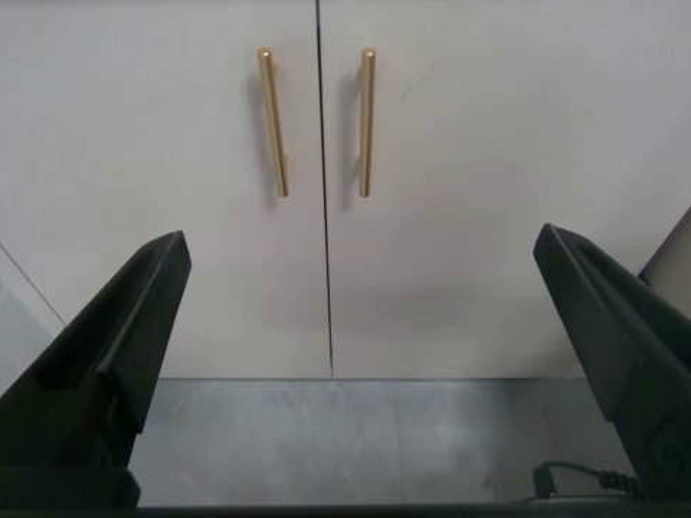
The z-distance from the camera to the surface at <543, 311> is 65 cm.
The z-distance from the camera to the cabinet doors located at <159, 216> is 49 cm.
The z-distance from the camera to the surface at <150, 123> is 41 cm.
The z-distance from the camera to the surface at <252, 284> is 60 cm.
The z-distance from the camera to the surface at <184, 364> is 75 cm.
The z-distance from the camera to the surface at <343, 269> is 59 cm.
